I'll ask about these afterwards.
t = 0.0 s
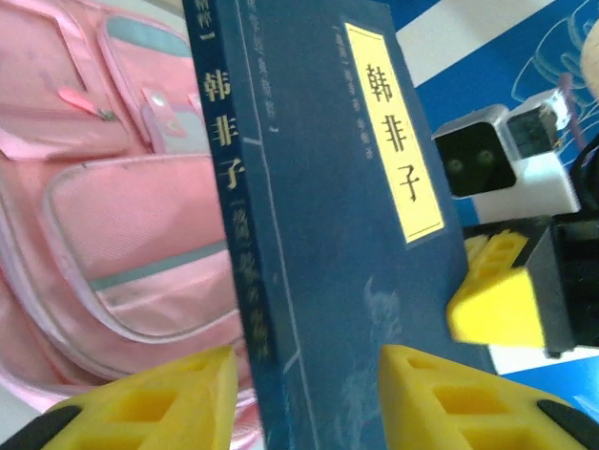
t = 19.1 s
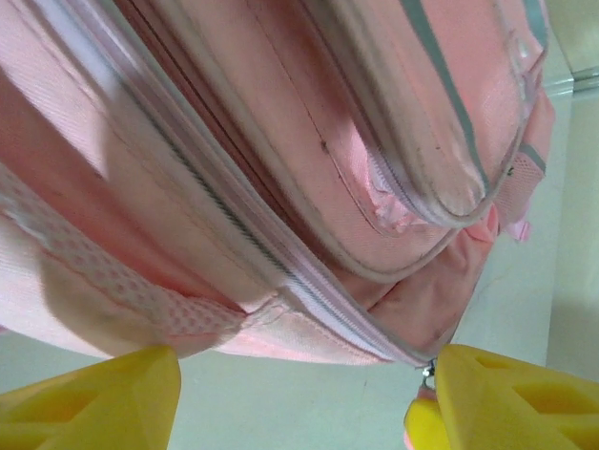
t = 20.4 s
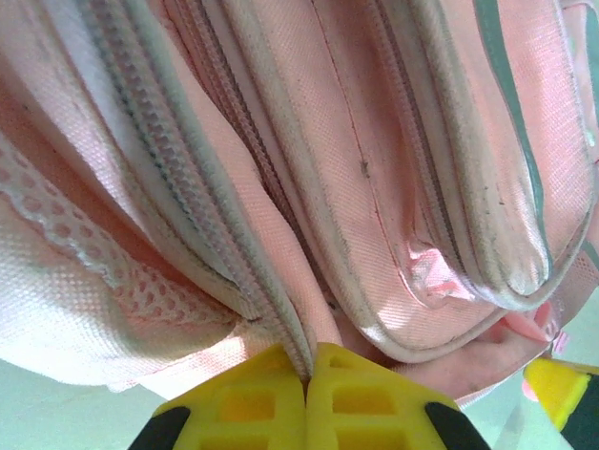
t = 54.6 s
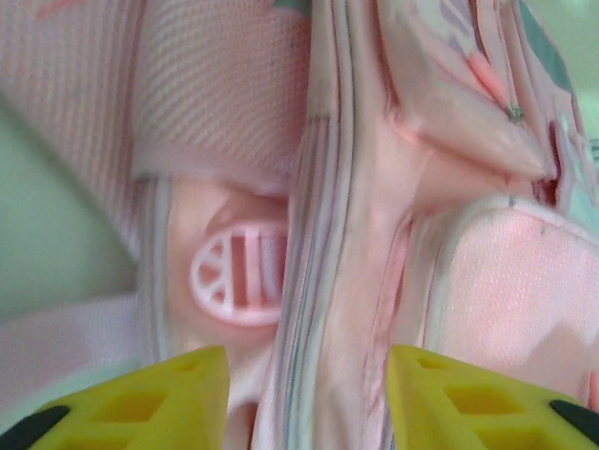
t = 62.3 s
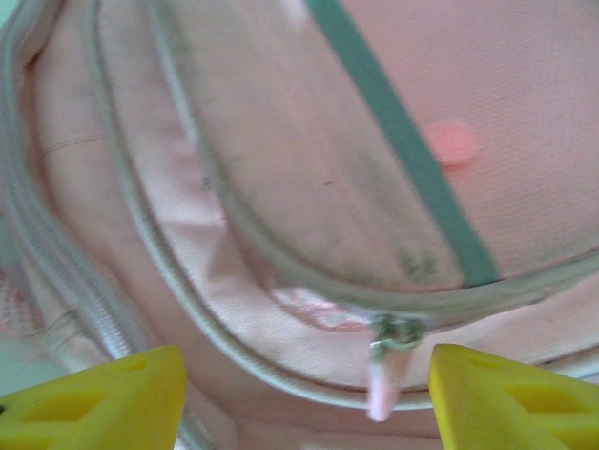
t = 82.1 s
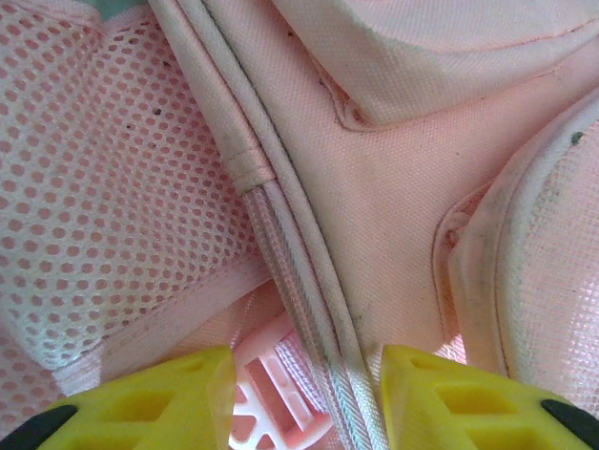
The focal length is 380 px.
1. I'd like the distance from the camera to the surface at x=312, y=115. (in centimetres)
8.3
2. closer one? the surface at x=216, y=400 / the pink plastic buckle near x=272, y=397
surface at x=216, y=400
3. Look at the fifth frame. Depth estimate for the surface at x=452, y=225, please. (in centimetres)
9.7
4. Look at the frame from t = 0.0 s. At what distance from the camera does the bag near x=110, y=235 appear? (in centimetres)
26.3
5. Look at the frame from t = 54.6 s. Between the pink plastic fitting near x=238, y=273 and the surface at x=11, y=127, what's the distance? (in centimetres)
8.6
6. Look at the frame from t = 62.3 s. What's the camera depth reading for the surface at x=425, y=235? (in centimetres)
9.6
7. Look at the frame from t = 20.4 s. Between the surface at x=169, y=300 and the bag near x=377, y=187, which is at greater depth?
bag near x=377, y=187
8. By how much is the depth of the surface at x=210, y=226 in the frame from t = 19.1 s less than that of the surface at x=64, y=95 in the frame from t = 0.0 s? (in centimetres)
19.9
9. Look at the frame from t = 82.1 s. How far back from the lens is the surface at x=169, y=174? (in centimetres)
8.7
